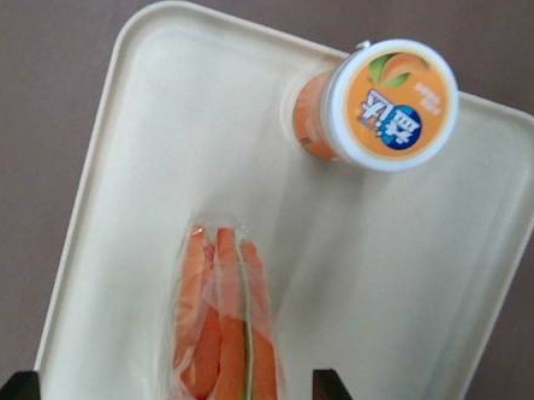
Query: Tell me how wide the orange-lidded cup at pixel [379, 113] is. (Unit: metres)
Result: 0.051 metres
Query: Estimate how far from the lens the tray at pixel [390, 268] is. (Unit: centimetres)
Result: 28.7 centimetres
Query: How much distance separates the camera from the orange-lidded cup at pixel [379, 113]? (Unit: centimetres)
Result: 18.9 centimetres
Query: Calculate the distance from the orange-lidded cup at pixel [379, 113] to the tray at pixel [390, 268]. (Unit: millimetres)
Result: 130 millimetres
